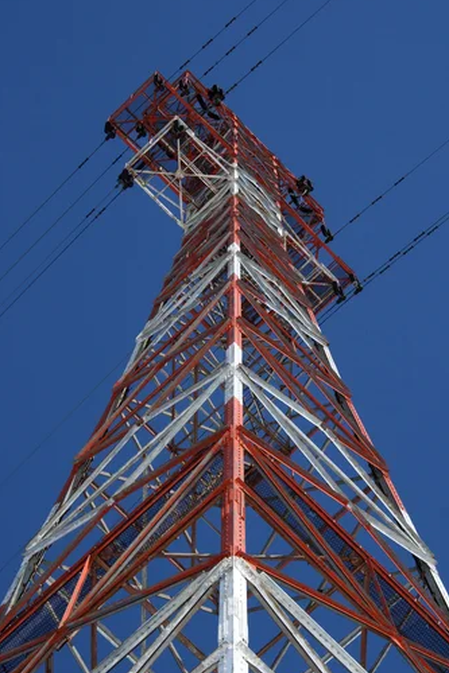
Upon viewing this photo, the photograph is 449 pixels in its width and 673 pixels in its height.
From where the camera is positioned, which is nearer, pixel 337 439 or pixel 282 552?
pixel 337 439

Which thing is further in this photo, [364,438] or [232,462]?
[364,438]

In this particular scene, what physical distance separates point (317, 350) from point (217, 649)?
12072 millimetres

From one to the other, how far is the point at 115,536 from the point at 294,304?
29.6 feet

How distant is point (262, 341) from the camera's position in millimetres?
15861

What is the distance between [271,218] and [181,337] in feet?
29.9

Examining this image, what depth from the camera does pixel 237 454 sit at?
1030 centimetres

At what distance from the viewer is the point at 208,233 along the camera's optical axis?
72.2ft

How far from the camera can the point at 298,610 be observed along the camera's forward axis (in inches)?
319

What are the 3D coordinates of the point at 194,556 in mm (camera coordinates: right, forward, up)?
(-446, 13937, -3318)

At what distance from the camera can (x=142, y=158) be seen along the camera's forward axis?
28929 mm

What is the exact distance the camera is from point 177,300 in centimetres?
1919

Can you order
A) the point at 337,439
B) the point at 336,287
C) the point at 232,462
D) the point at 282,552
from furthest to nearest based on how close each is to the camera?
the point at 282,552, the point at 336,287, the point at 337,439, the point at 232,462

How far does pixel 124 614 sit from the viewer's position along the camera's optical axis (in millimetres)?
48310

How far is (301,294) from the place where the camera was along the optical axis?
20862 mm

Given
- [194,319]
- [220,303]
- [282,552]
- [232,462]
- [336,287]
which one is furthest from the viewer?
[282,552]

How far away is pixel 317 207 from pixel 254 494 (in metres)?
22.6

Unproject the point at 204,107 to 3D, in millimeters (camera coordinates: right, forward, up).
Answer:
(-679, 31184, 7727)

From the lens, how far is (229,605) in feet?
25.5

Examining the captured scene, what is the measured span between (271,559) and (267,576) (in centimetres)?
476

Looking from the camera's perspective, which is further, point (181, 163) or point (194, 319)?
point (181, 163)

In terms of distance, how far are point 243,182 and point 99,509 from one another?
15002 mm

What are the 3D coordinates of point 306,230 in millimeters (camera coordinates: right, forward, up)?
(2533, 28520, 3260)
